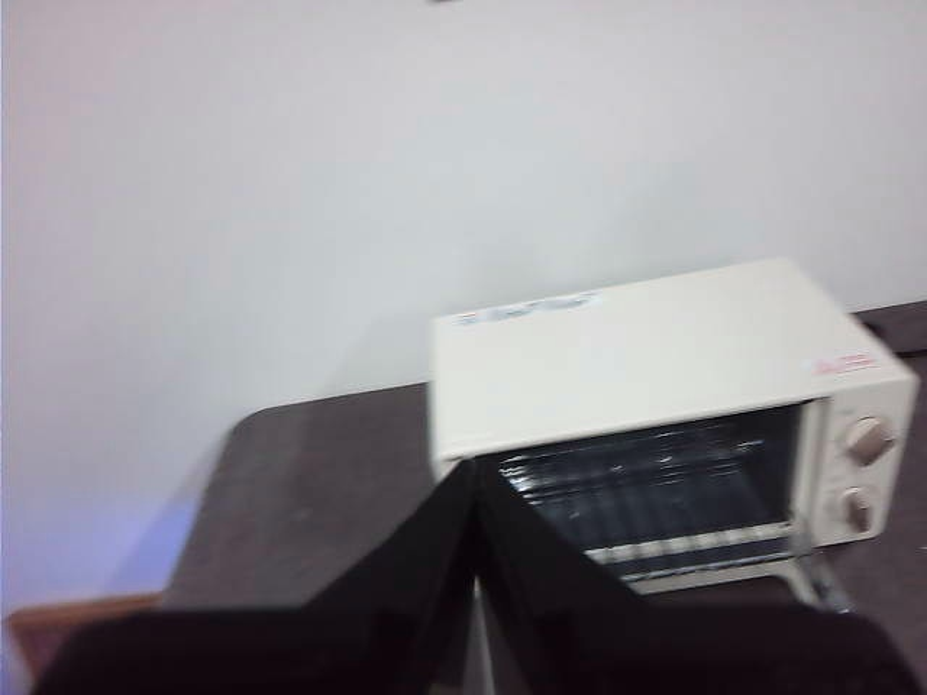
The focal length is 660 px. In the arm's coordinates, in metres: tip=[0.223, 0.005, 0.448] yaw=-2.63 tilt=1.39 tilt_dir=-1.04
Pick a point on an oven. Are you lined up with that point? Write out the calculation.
Oven: pixel (667, 407)
Where the gripper would land if it went straight down: below the image
Gap right in the image ~ 0.112 m
Gap up in the image ~ 0.309 m
Image right, in the arm's axes = (cos(yaw), sin(yaw)) = (cos(-2.63), sin(-2.63)) = (-0.872, -0.490)
Image up, in the arm's axes = (-sin(yaw), cos(yaw)) = (0.490, -0.872)
Move = gap right * image right + gap up * image up = 0.112 * (-0.872, -0.490) + 0.309 * (0.490, -0.872) = (0.054, -0.324) m
New position = tip + move = (0.223, 0.005) + (0.054, -0.324) = (0.277, -0.319) m
Length of the move = sqrt(0.054**2 + (-0.324)**2) = 0.328 m
Lined up (within 0.02 m)? 0.328 >= 0.02, so no
